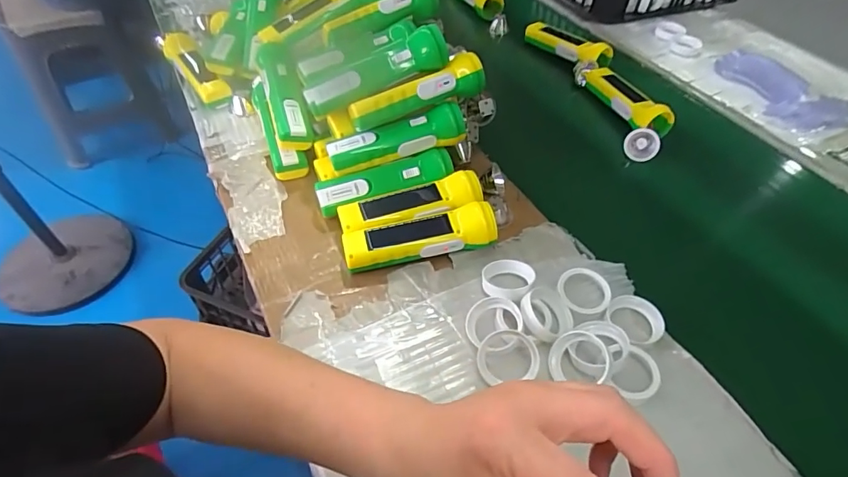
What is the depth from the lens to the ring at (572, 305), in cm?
48.0
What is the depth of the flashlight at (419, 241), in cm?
51.0
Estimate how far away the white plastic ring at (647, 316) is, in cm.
46.5
